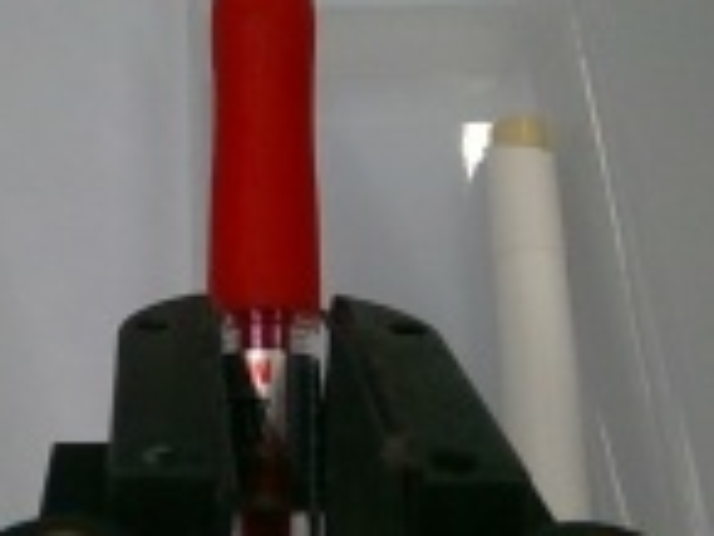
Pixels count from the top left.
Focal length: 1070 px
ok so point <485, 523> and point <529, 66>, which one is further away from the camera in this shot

Point <529, 66>, I'd say.

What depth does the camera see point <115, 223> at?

Depth: 19.9 centimetres.

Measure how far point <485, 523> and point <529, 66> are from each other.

Approximately 16.8 centimetres.

